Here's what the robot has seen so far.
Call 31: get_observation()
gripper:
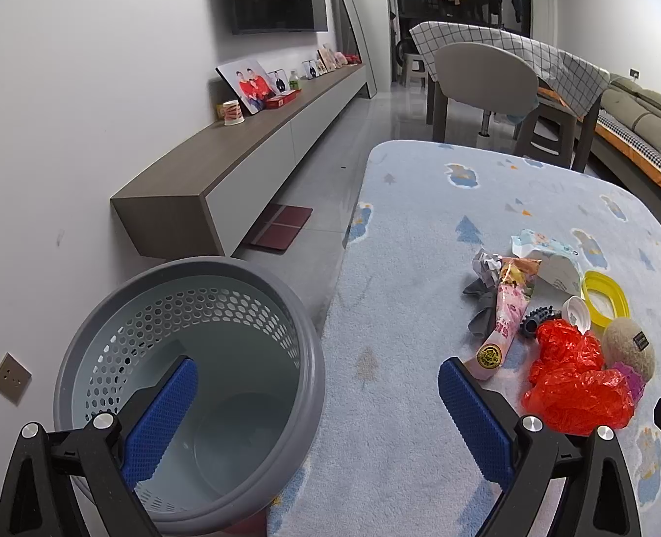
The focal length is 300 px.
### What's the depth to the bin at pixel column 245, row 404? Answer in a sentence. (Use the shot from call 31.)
The distance between the camera and the bin at pixel column 245, row 404 comes out to 40.8 centimetres.

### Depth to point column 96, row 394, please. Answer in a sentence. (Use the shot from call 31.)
Relative to the camera, point column 96, row 394 sits at a depth of 22.8 centimetres.

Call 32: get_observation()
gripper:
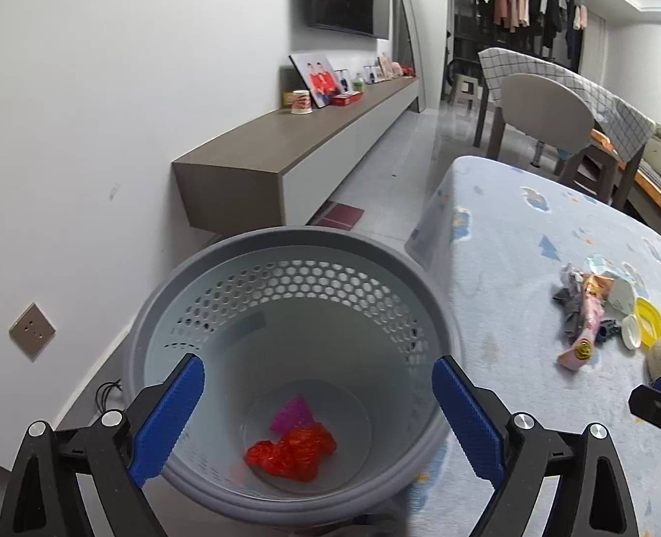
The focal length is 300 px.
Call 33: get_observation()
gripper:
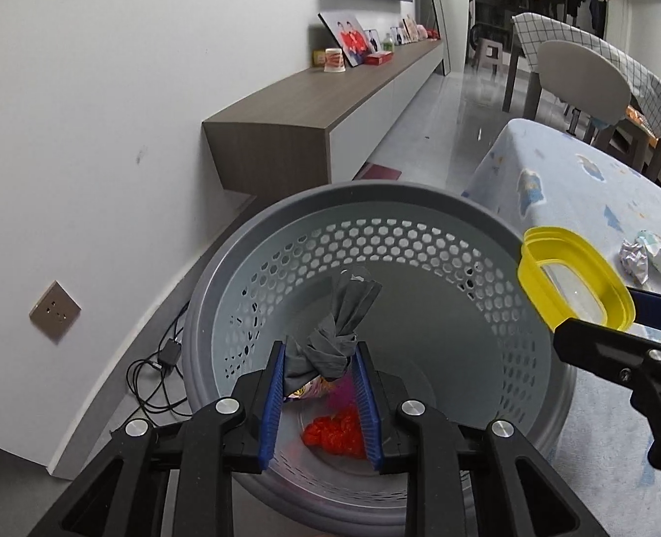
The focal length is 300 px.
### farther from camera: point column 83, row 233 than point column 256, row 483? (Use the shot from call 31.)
yes

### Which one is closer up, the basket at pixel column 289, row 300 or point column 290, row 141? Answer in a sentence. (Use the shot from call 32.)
Of the basket at pixel column 289, row 300 and point column 290, row 141, the camera is closer to the basket at pixel column 289, row 300.

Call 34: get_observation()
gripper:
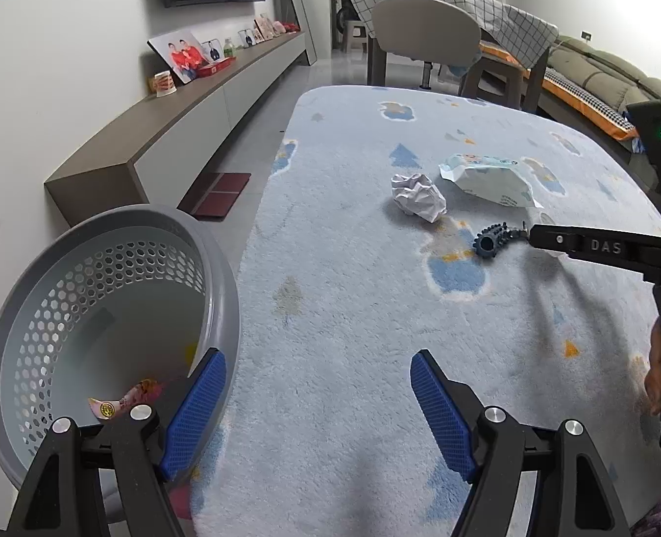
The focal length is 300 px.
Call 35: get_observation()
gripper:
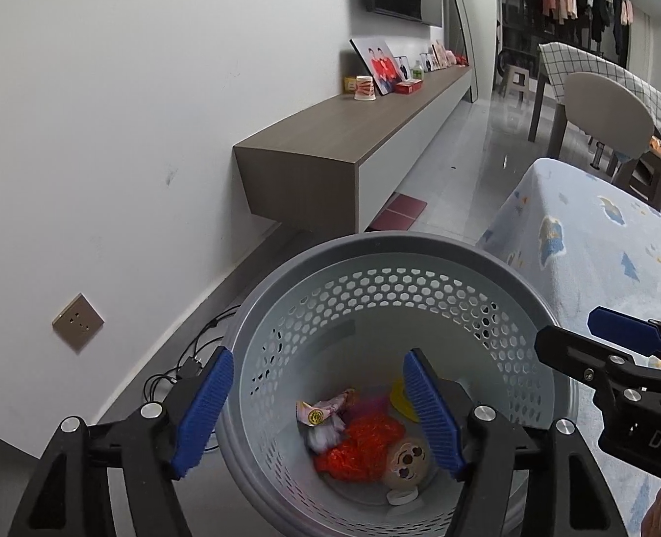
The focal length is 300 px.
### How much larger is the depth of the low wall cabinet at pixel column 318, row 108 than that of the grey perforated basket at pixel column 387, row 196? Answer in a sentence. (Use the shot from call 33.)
Relative to the camera, the low wall cabinet at pixel column 318, row 108 is deeper than the grey perforated basket at pixel column 387, row 196 by 33.1 centimetres.

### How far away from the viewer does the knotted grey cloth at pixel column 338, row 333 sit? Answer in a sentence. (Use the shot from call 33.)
The distance between the camera and the knotted grey cloth at pixel column 338, row 333 comes out to 12.4 centimetres.

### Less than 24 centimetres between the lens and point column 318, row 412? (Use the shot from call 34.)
yes

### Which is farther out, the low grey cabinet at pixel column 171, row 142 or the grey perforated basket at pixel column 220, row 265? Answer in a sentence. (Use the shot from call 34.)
Between the low grey cabinet at pixel column 171, row 142 and the grey perforated basket at pixel column 220, row 265, the greater distance from the camera belongs to the low grey cabinet.

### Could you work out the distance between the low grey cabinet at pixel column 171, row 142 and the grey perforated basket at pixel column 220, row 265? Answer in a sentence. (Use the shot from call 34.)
As the crow flies, the low grey cabinet at pixel column 171, row 142 to the grey perforated basket at pixel column 220, row 265 is 59.4 centimetres.

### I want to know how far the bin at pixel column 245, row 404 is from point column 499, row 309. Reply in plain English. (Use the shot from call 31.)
Straight-line distance, the bin at pixel column 245, row 404 to point column 499, row 309: 37.0 centimetres.

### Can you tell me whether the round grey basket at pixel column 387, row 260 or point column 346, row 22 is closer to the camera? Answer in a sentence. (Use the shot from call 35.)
Between the round grey basket at pixel column 387, row 260 and point column 346, row 22, the one more in the foreground is the round grey basket at pixel column 387, row 260.

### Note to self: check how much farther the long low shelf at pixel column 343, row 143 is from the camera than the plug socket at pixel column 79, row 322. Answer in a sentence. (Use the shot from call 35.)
Along the optical axis, the long low shelf at pixel column 343, row 143 is offset behind the plug socket at pixel column 79, row 322 by 20.5 centimetres.

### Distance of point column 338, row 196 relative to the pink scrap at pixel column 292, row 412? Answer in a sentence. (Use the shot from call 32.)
The vector from the pink scrap at pixel column 292, row 412 to point column 338, row 196 has a length of 101.7 centimetres.

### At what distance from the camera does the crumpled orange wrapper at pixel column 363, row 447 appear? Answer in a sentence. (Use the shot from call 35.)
Looking through the camera, the crumpled orange wrapper at pixel column 363, row 447 is about 30.6 centimetres away.

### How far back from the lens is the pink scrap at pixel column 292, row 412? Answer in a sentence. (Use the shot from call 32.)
The camera sees the pink scrap at pixel column 292, row 412 at a depth of 38.1 centimetres.

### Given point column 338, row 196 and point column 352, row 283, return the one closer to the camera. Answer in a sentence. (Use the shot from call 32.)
In the depth comparison of point column 338, row 196 and point column 352, row 283, the closer one is point column 352, row 283.

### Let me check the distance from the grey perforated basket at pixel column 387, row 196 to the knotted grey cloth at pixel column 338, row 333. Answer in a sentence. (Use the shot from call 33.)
The distance of the grey perforated basket at pixel column 387, row 196 from the knotted grey cloth at pixel column 338, row 333 is about 17.3 centimetres.

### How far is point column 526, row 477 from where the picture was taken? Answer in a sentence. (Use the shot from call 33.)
From the look of it, point column 526, row 477 is 4.9 centimetres from the camera.

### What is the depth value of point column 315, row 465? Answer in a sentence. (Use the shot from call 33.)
Point column 315, row 465 has a depth from the camera of 30.6 centimetres.

